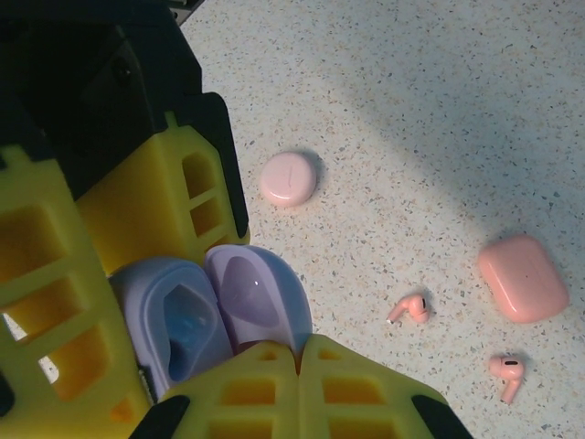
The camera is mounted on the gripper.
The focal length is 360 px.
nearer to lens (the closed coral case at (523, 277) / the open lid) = the open lid
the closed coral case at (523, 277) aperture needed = 0.045 m
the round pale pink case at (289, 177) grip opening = 0.049 m
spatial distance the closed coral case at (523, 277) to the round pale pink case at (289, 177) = 0.188 m
